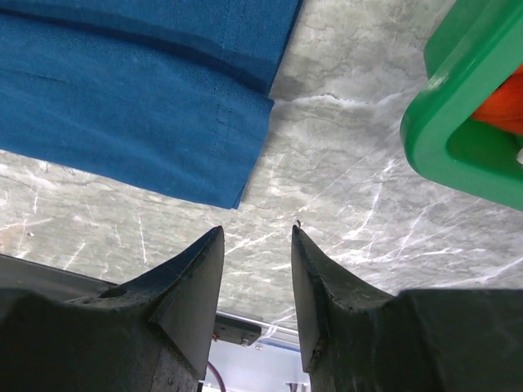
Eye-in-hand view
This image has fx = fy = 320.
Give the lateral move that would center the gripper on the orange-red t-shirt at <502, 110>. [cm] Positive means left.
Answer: -8.0
